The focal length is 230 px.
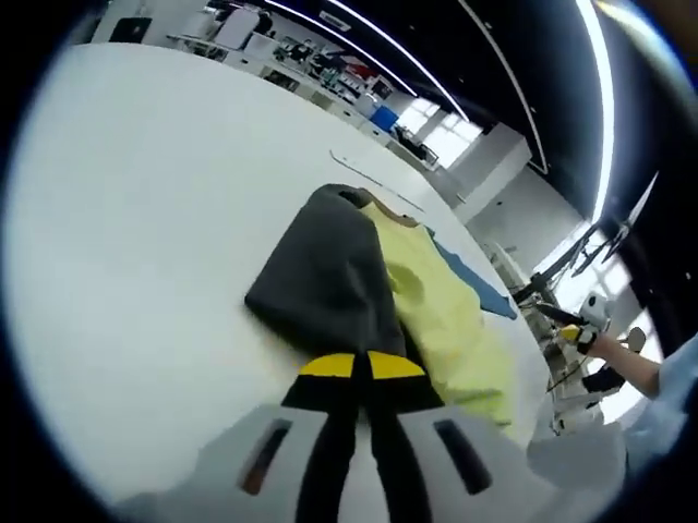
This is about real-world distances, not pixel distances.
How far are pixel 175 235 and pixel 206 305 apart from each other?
54mm

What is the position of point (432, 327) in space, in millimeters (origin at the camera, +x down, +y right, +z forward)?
(59, 60, 176)

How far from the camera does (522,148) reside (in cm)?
330.5

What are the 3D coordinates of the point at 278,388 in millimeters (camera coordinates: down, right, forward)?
(70, -42, 101)

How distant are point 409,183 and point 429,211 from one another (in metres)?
0.171

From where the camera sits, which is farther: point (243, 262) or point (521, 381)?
point (521, 381)

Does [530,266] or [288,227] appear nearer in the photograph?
[288,227]

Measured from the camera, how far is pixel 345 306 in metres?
0.129

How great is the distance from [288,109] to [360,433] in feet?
2.086

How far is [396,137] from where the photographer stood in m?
2.461

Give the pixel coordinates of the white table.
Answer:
(143, 219)

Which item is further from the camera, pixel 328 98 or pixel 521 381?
pixel 328 98

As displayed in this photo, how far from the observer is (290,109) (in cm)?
49.8

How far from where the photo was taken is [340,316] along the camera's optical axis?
0.125 meters

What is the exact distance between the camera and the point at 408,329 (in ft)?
0.536

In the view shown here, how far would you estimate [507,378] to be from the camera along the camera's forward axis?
0.639ft

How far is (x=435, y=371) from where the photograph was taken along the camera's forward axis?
5.97 inches

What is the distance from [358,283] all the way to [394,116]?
2611 mm
